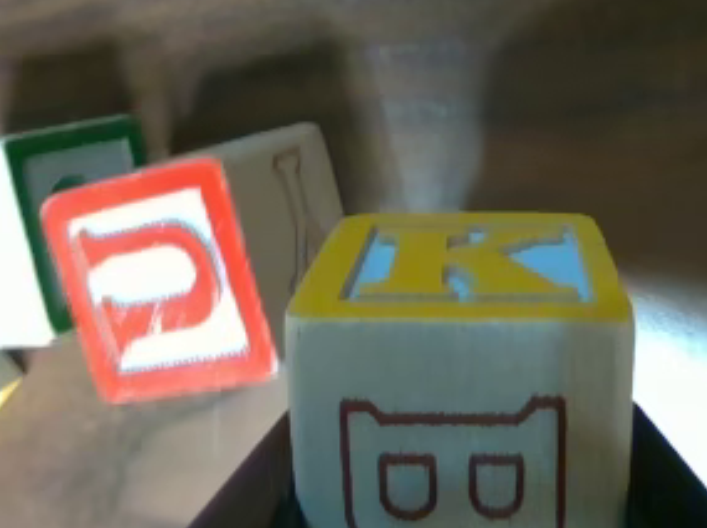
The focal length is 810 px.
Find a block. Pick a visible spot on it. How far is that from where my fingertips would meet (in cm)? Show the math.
Where the fingertips would meet: pixel (449, 475), depth ≈ 9.5 cm
Block: pixel (462, 333), depth ≈ 7.2 cm
Ahead = object depth − fingertip depth = 7.2 − 9.5 = -2.3 cm
Right of the fingertips ≈ 0.1 cm
Down from the fingertips ≈ -2.1 cm
Distance = √(ahead² + right² + down²) = √((-2.3)² + 0.1² + (-2.1)²) = 3.1 cm
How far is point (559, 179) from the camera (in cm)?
11.9
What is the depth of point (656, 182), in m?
0.12
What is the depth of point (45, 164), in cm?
11.5
